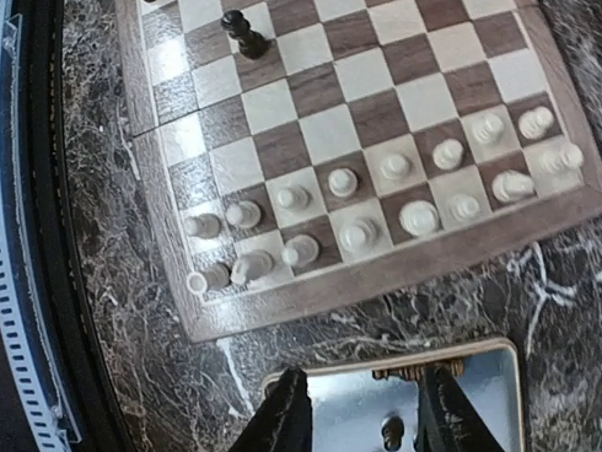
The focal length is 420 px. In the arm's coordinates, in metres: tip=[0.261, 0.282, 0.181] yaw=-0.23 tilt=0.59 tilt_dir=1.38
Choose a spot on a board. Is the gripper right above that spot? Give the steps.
Board: pixel (363, 73)
Going straight down, the gripper lands at: (373, 297)
Offset right in the image ≈ -0.005 m
Offset up in the image ≈ 0.133 m
Image right, in the arm's axes = (cos(yaw), sin(yaw)) = (cos(-0.23), sin(-0.23)) = (0.974, -0.228)
Image up, in the arm's axes = (-sin(yaw), cos(yaw)) = (0.228, 0.974)
Move = offset right * image right + offset up * image up = -0.005 * (0.974, -0.228) + 0.133 * (0.228, 0.974) = (0.025, 0.131) m
New position = tip + move = (0.261, 0.282) + (0.025, 0.131) = (0.286, 0.413) m
Distance to move = sqrt(0.025^2 + 0.131^2) = 0.133 m
Lined up (within 0.02 m)? 0.133 >= 0.02, so no
